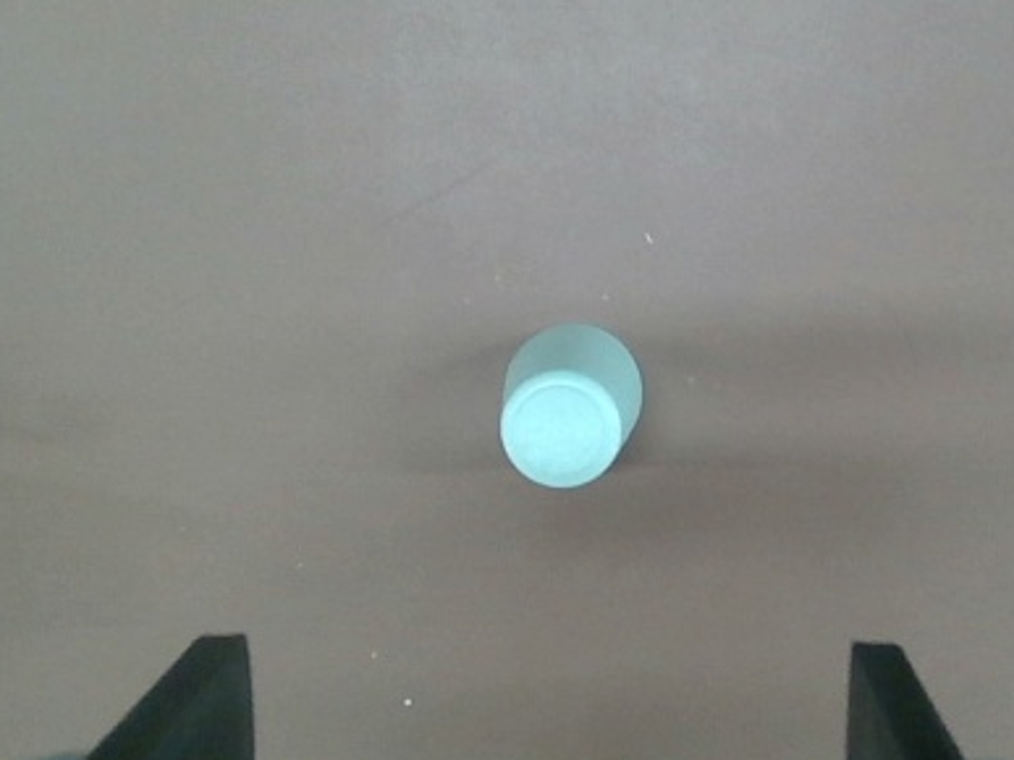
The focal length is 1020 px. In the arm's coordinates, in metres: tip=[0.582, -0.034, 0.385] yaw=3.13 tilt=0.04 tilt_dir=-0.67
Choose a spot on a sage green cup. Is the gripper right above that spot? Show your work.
Sage green cup: at (569, 407)
Where the gripper would land: (621, 341)
Error right in the image ≈ -0.022 m
Error up in the image ≈ -0.019 m
Image right, in the arm's axes = (cos(yaw), sin(yaw)) = (cos(3.13), sin(3.13)) = (-1.000, 0.012)
Image up, in the arm's axes = (-sin(yaw), cos(yaw)) = (-0.012, -1.000)
Move = error right × image right + error up × image up = -0.022 × (-1.000, 0.012) + (-0.019) × (-0.012, -1.000) = (0.022, 0.019) m
New position = tip + move = (0.582, -0.034) + (0.022, 0.019) = (0.604, -0.015) m
Distance to move = √(0.022² + 0.019²) = 0.029 m
Lined up (within 0.02 m)? 0.029 ≥ 0.02, so no
